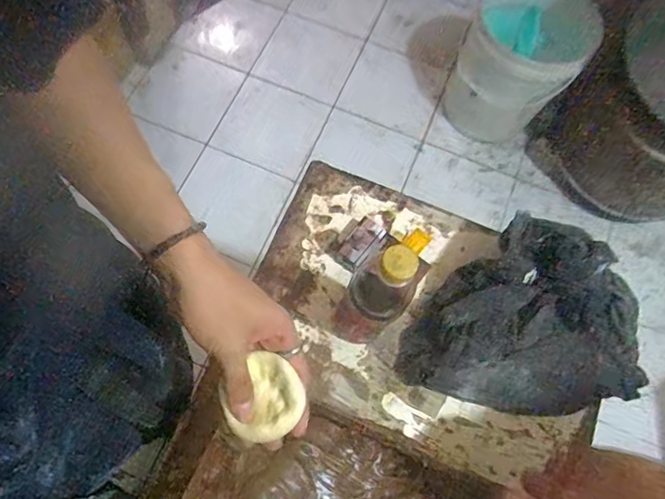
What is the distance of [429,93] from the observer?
76.36 inches

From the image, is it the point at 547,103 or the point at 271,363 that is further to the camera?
the point at 547,103

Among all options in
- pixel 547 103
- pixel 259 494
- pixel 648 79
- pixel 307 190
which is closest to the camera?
pixel 259 494

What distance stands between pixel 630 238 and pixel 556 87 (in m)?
0.572

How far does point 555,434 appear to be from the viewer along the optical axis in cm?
56.2

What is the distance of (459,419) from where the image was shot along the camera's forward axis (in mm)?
553

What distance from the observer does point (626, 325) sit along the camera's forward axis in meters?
0.584

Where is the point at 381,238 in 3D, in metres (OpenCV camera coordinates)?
(0.055, -0.013, 0.595)

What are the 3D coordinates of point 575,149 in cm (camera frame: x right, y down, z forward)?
(73.9, -30.7, 163.8)

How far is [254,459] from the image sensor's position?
48.0cm

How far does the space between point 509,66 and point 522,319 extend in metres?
1.149

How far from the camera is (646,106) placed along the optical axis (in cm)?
142.1

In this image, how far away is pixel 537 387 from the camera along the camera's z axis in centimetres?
54.0

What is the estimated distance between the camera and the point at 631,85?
55.40 inches

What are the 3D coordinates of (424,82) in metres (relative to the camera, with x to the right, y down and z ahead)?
(0.341, -0.626, 1.939)

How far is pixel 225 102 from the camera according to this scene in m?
1.718

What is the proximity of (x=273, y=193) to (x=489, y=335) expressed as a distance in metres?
1.159

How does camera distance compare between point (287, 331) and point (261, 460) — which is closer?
point (287, 331)

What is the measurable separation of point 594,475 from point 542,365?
0.167m

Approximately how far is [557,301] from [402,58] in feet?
5.108

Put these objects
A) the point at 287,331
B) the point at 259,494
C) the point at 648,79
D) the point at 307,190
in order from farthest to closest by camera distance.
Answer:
the point at 648,79
the point at 307,190
the point at 259,494
the point at 287,331

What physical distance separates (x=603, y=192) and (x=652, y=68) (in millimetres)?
432
